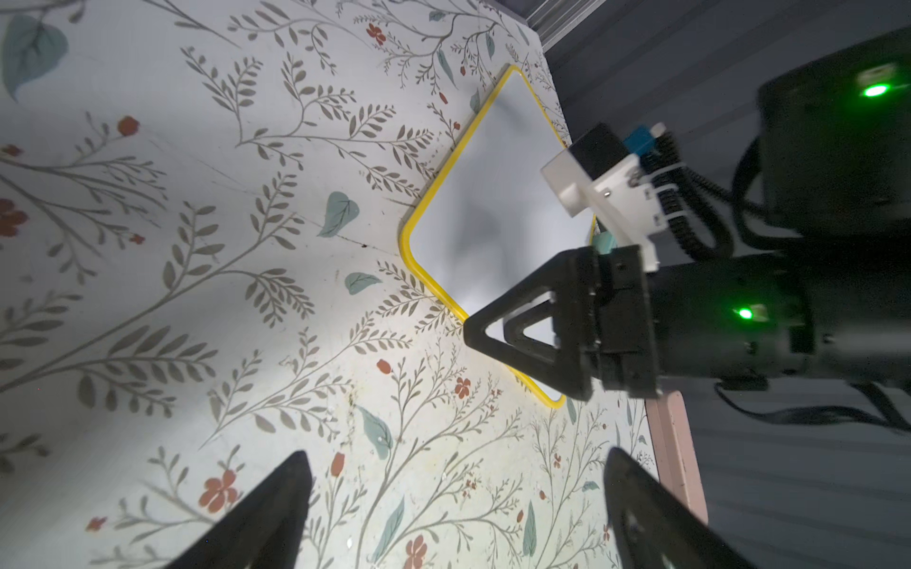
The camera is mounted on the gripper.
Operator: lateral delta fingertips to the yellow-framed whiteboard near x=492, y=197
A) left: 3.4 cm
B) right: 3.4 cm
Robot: B)
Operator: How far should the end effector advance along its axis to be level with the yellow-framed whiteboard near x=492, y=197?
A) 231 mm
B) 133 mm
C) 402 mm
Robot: A)
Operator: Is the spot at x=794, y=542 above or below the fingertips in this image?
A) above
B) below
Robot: B)
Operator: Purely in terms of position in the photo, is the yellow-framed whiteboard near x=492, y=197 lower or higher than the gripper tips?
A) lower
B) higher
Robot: B)
